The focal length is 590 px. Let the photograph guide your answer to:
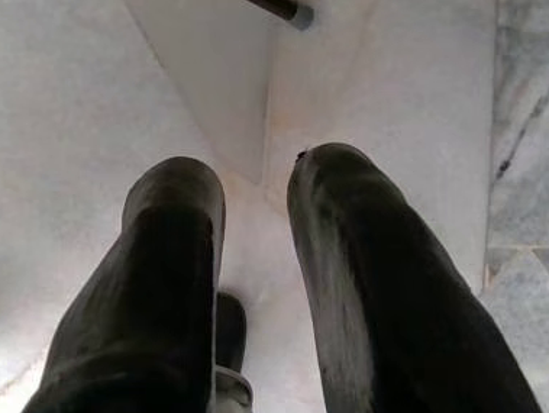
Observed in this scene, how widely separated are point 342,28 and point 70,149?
1.095 feet

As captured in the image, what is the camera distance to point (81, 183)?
632 mm

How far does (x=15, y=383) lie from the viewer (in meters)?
0.619

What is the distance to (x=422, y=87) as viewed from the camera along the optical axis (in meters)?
0.670

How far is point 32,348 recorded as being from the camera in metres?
0.622

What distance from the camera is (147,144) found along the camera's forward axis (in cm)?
63.9

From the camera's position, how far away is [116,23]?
640 mm

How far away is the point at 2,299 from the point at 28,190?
0.409 feet

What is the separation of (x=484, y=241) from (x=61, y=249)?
47.8cm

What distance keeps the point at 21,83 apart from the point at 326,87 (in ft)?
1.118

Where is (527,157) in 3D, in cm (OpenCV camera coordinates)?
(28.9, -5.6, 68.0)

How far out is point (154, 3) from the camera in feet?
2.112

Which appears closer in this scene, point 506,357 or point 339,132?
point 506,357

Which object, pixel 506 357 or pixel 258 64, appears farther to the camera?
pixel 258 64

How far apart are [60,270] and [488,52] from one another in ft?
1.782

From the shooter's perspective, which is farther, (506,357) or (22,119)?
(22,119)

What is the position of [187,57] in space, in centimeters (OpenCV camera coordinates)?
(-9.7, -16.6, 64.6)

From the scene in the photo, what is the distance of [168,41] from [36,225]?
252 millimetres

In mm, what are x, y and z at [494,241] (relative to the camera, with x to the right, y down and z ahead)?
(250, 40, 672)

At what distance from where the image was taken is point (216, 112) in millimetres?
647

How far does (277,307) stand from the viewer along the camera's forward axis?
0.644 metres
